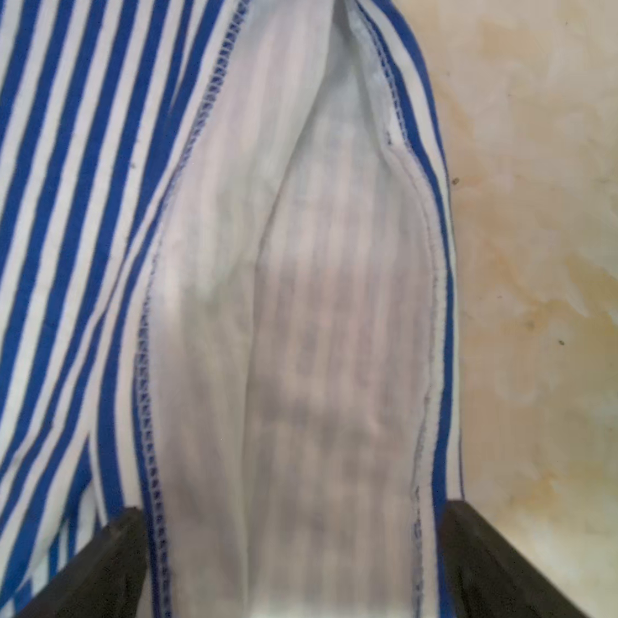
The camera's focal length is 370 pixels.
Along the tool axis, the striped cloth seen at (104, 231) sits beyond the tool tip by 5.5 cm.
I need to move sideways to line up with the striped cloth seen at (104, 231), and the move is 5.7 cm left.
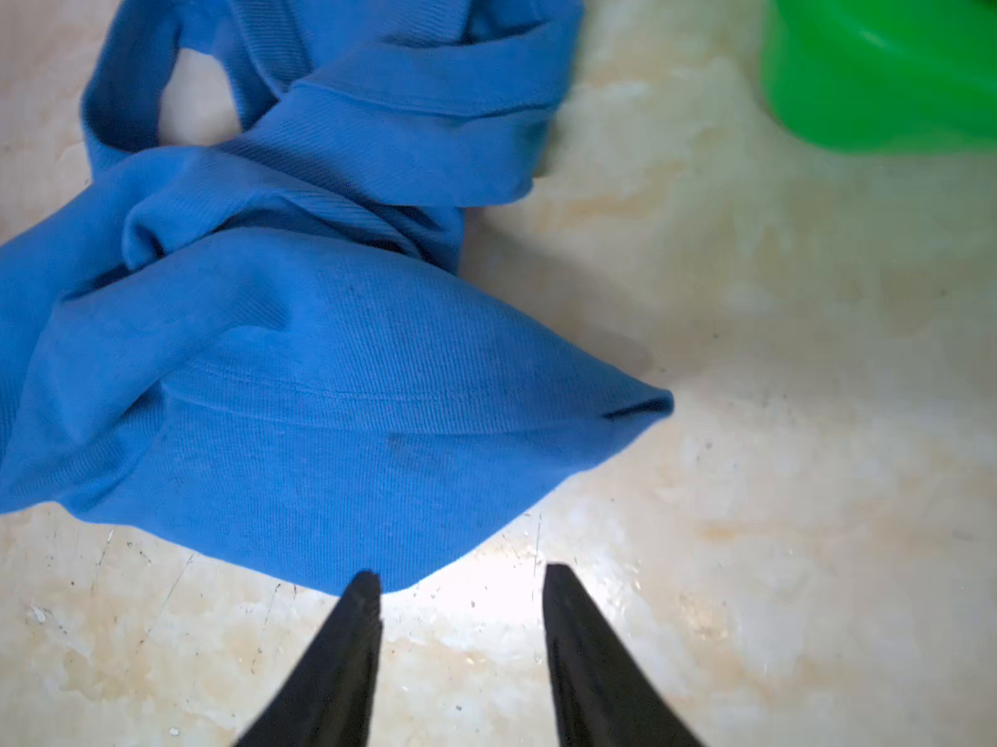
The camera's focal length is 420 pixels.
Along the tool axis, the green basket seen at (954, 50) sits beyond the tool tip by 1.9 cm.
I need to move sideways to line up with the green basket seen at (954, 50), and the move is 8.1 cm right.
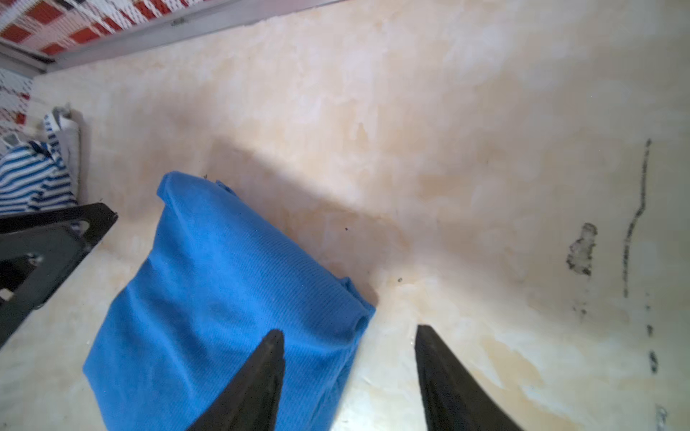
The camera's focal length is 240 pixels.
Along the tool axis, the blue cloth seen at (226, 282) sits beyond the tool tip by 5.2 cm.
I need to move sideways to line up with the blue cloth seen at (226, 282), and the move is 7.3 cm left.
